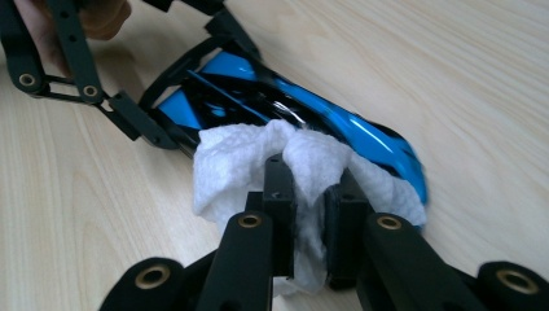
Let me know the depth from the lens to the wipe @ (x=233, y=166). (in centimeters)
8.7 cm

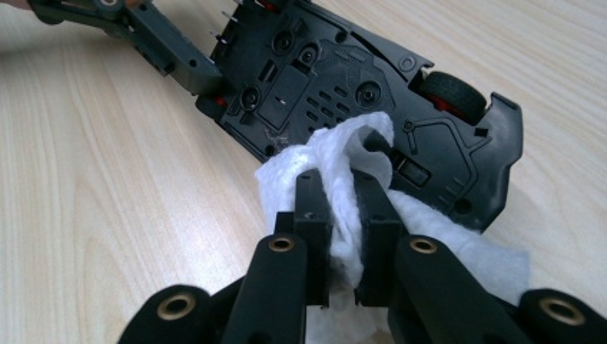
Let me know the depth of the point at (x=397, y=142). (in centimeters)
9.5 cm

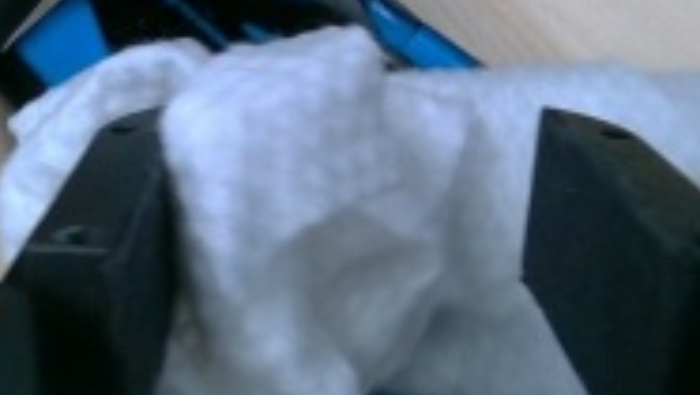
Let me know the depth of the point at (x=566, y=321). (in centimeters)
8.7 cm

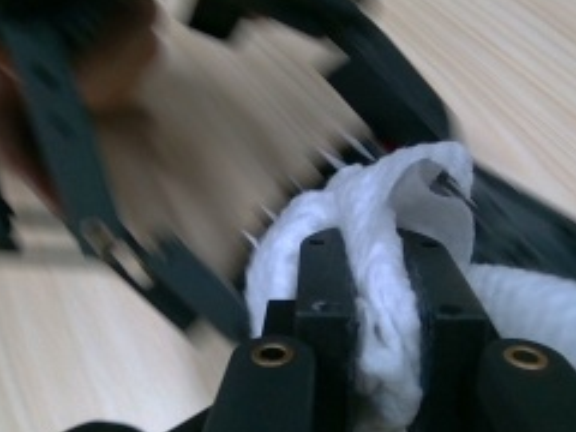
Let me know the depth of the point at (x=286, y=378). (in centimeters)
6.2 cm

